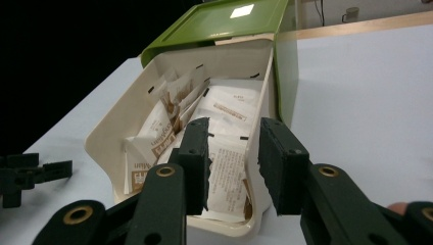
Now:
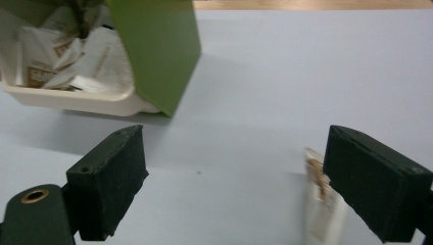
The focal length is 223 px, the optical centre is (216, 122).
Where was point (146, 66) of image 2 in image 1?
[283, 93]
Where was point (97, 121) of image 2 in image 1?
hidden
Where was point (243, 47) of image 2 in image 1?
[336, 70]
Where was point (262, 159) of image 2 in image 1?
[391, 168]
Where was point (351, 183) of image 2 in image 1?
on the gripper
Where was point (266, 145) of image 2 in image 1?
[389, 155]
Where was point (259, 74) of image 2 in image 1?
[361, 92]
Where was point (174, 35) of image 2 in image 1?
[290, 66]
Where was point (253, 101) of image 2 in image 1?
[363, 117]
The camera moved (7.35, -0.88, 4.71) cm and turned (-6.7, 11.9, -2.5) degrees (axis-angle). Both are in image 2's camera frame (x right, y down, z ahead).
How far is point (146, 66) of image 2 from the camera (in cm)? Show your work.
Match in image 1: (283, 93)
Lens distortion: small
With the camera's turn undone = (283, 93) rotated by (6.7, -11.9, 2.5) degrees = (237, 70)
Shift in x = 237 - 146 = 91 px
Pixels from centre = 237 - 216 = 21 px
Depth = (focal length * move right - pixels from centre * move ahead) / shift = (223 * 7.35 - 21 * 4.71) / 91 = (1639.05 - 98.91) / 91 = 1540.14 / 91 = 16.9 cm
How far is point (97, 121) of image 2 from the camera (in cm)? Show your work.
Match in image 1: hidden, so can't triangulate
Estimated depth ≈ 23.7 cm
